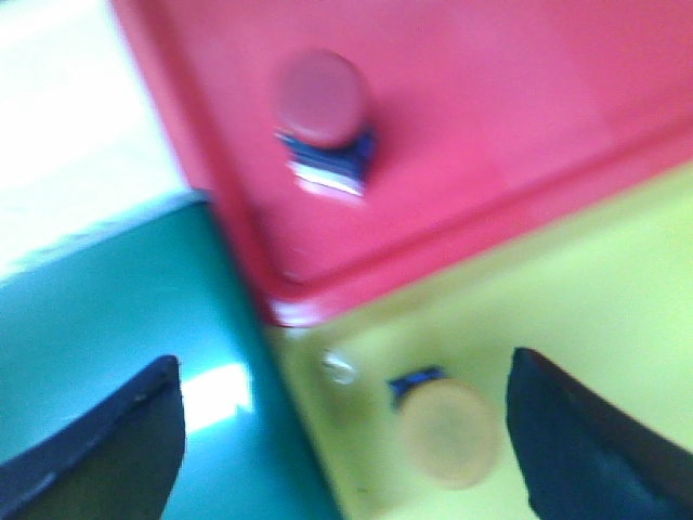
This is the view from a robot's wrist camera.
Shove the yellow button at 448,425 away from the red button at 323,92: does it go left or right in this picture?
right
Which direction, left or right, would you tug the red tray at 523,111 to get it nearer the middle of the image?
left
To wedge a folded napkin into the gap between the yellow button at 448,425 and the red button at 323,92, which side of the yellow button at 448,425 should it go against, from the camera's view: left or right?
left
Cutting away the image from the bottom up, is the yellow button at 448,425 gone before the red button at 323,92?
yes
